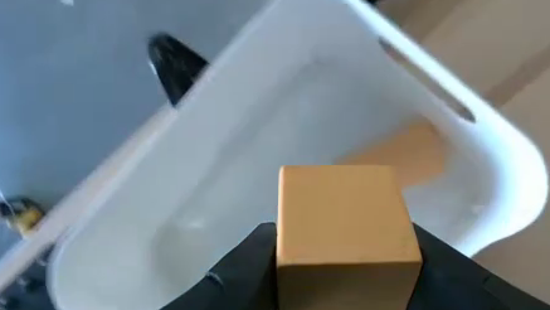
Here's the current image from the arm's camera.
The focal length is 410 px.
What's the distance to the orange cube at x=347, y=247 from the camera position (cm)?
8.4 centimeters
How much distance lies between the spot at x=248, y=251 and the orange cube at x=347, y=247, point to point (cm)?
2.1 centimeters
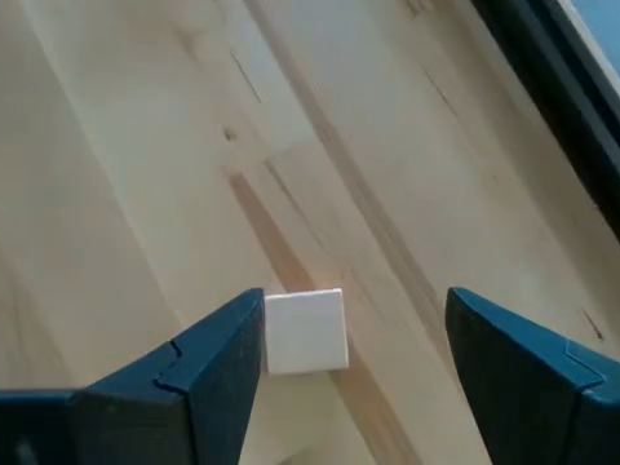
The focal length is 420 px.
What's the distance to the pale tan cube at x=306, y=332 from the camera position (cm)?
17.2 centimeters
How much distance lies between the spot at x=370, y=444 and the pale tan cube at x=306, y=332, point to point (cm)?
5.2 centimeters
